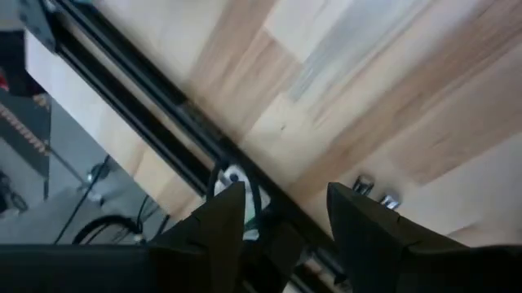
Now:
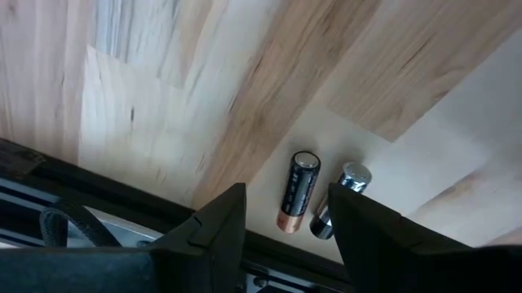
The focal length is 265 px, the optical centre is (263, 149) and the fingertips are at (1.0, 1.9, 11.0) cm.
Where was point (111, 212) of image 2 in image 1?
[247, 174]
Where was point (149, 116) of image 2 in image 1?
[291, 131]
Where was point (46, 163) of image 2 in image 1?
[225, 139]
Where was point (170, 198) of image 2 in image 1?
[276, 180]
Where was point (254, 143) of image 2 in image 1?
[339, 163]
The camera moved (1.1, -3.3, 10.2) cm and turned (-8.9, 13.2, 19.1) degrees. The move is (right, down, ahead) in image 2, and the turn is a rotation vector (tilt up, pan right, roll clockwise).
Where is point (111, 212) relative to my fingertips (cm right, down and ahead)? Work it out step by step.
Same point in image 1: (247, 174)
Lens distortion: small
Corrected for the turn = (247, 174) rotated by (8.9, -13.2, -19.1) degrees = (188, 148)
Parallax in x = 188 − 111 = 77 px
Pixels from centre = 188 − 263 = -75 px
Depth = (focal length × move right − pixels from centre × move ahead) / parallax = (265 × 1.1 − (-75) × 10.2) / 77 = (291.5 − (-765)) / 77 = 1056.5 / 77 = 13.7 cm
Right of the camera = (x − centre x) × depth / focal length = (111 − 263) × 13.7 / 265 = -7.9 cm
Down from the camera = (y − centre y) × depth / focal length = (212 − 149) × 13.7 / 265 = 3.3 cm
Offset = (right, down, depth) − fingertips = (-7.9, 3.3, 13.7) − (1.0, 1.9, 11.0) = (-8.9, 1.4, 2.7) cm
Between the fingers? no
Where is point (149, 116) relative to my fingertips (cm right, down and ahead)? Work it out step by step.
Same point in image 1: (291, 131)
Lens distortion: small
Corrected for the turn = (291, 131) rotated by (8.9, -13.2, -19.1) degrees = (216, 91)
Parallax in x = 216 − 149 = 67 px
Pixels from centre = 216 − 263 = -47 px
Depth = (focal length × move right − pixels from centre × move ahead) / parallax = (265 × 1.1 − (-47) × 10.2) / 67 = (291.5 − (-479.4)) / 67 = 770.9 / 67 = 11.5 cm
Right of the camera = (x − centre x) × depth / focal length = (149 − 263) × 11.5 / 265 = -4.9 cm
Down from the camera = (y − centre y) × depth / focal length = (116 − 149) × 11.5 / 265 = -1.4 cm
Offset = (right, down, depth) − fingertips = (-4.9, -1.4, 11.5) − (1.0, 1.9, 11.0) = (-5.9, -3.3, 0.5) cm
Between the fingers? no
